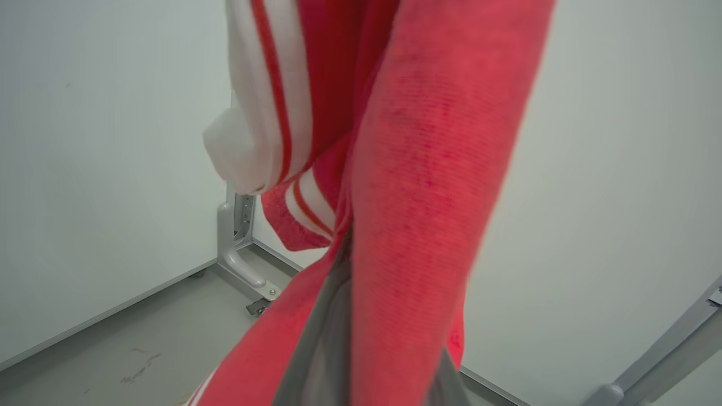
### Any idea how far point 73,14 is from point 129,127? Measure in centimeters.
16.7 cm

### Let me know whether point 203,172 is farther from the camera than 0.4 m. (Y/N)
Y

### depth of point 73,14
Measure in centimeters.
33.2 cm

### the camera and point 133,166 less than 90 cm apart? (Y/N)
Y

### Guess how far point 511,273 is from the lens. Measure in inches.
21.8 in

